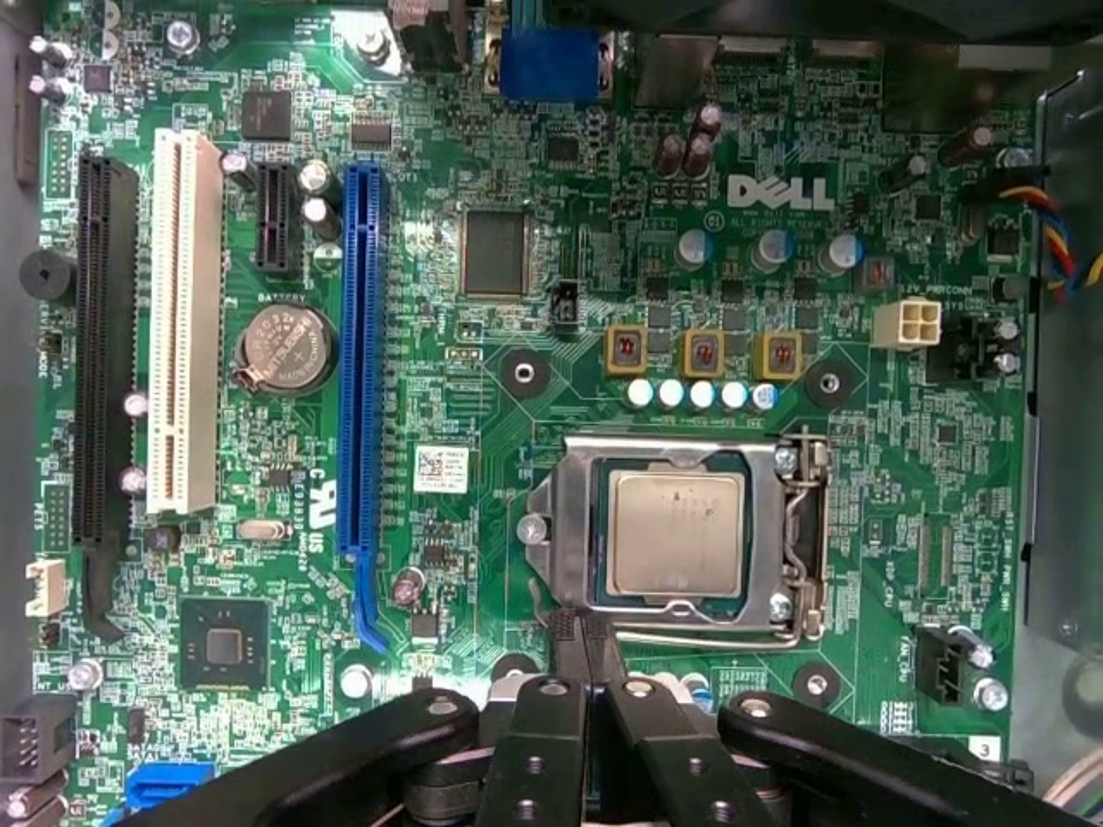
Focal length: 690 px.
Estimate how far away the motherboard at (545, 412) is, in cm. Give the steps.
Physical span ≈ 24.3 cm
Opposite edges: (40, 412), (1024, 412)
Span in the image = 1024 - 40 = 984 px
Distance from the camera = focal length * physical span / span in the image = 690 * 24.3 / 984 = 17.0 cm
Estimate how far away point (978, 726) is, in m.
0.17
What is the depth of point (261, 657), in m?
0.17
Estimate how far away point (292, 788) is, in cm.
8.3
